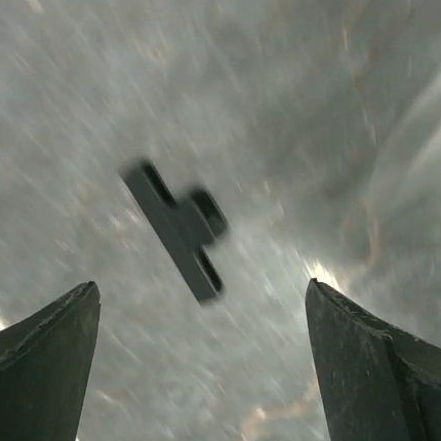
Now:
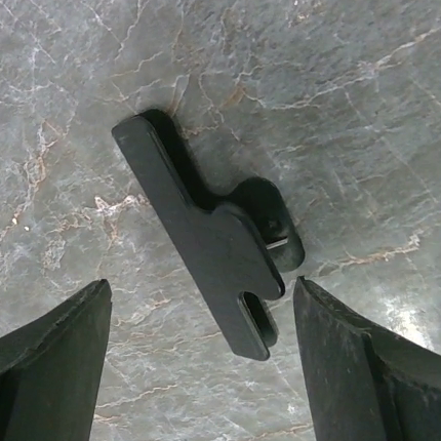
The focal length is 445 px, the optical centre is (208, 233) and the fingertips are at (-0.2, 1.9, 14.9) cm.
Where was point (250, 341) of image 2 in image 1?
[208, 289]
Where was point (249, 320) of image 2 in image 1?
[206, 275]
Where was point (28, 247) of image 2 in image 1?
[69, 263]
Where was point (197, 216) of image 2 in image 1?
[170, 214]
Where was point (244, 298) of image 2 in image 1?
[200, 257]
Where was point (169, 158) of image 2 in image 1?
[153, 185]
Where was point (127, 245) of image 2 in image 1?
[132, 248]
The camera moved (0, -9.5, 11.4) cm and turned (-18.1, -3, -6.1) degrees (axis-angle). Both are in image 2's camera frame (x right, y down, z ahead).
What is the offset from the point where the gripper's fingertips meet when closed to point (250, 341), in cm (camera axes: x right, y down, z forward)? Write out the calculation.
Same point in image 1: (208, 289)
Lens distortion: small
With the camera's turn undone = (208, 289) rotated by (18.1, 3, 6.1) degrees = (233, 148)
Shift in y = 148 - 341 = -193 px
Pixels from centre = 148 - 233 = -85 px
Depth = (focal length * move down - pixels from centre * move ahead) / shift = (445 * (-9.5) - (-85) * 11.4) / (-193) = (-4227.5 - (-969)) / (-193) = -3258.5 / (-193) = 16.9 cm
Right of the camera = (x - centre x) * depth / focal length = (250 - 208) * 16.9 / 445 = 1.6 cm
Down from the camera = (y - centre y) * depth / focal length = (341 - 233) * 16.9 / 445 = 4.1 cm
From the fingertips = (right, down, depth) - fingertips = (1.6, 4.1, 16.9) - (-0.2, 1.9, 14.9) = (1.8, 2.2, 2.0) cm
Between the fingers? no
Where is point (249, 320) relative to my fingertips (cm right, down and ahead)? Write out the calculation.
Same point in image 1: (206, 275)
Lens distortion: small
With the camera's turn undone = (206, 275) rotated by (18.1, 3, 6.1) degrees = (233, 134)
Shift in y = 134 - 320 = -186 px
Pixels from centre = 134 - 233 = -99 px
Depth = (focal length * move down - pixels from centre * move ahead) / shift = (445 * (-9.5) - (-99) * 11.4) / (-186) = (-4227.5 - (-1128.6)) / (-186) = -3098.9 / (-186) = 16.7 cm
Right of the camera = (x - centre x) * depth / focal length = (249 - 208) * 16.7 / 445 = 1.5 cm
Down from the camera = (y - centre y) * depth / focal length = (320 - 233) * 16.7 / 445 = 3.3 cm
From the fingertips = (right, down, depth) - fingertips = (1.5, 3.3, 16.7) - (-0.2, 1.9, 14.9) = (1.7, 1.4, 1.8) cm
Between the fingers? no
